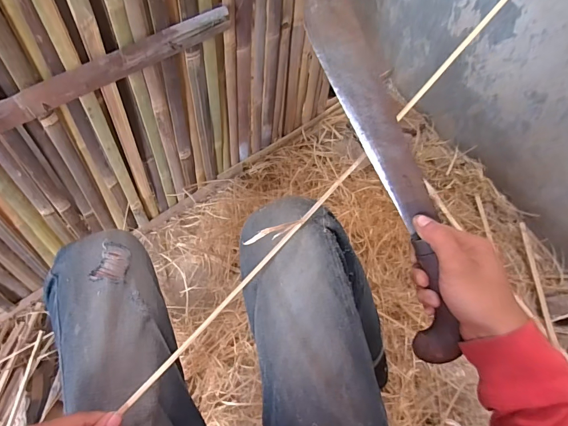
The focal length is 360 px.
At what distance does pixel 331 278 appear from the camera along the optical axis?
0.397 metres

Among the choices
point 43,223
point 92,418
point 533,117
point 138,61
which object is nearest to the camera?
point 92,418

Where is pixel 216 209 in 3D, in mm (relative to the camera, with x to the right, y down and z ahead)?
(-186, -9, 961)

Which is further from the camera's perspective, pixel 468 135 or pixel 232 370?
pixel 468 135

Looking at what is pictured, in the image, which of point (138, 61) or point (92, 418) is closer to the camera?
point (92, 418)

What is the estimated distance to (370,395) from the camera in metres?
0.380

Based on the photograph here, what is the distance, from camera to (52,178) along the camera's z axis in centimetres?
62.6

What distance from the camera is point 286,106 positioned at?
1034mm

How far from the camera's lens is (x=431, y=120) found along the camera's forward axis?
129.0cm

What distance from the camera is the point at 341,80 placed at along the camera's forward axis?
0.383 meters

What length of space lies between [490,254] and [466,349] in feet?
0.323

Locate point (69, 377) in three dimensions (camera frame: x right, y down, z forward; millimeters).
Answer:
(-239, 184, 372)

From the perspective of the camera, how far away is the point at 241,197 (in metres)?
1.012

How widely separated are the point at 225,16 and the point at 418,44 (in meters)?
0.846

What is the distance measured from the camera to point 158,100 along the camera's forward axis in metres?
0.692

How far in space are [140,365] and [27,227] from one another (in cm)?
46.4

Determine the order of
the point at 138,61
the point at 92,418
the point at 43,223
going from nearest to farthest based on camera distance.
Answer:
the point at 92,418 → the point at 138,61 → the point at 43,223

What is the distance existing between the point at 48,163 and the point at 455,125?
1156 mm

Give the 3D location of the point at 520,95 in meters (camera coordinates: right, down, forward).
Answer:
(0.608, -0.305, 1.039)

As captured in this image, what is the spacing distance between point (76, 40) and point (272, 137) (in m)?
0.630

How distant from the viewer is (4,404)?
667 millimetres

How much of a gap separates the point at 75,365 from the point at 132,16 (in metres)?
0.513

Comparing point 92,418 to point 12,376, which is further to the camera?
point 12,376
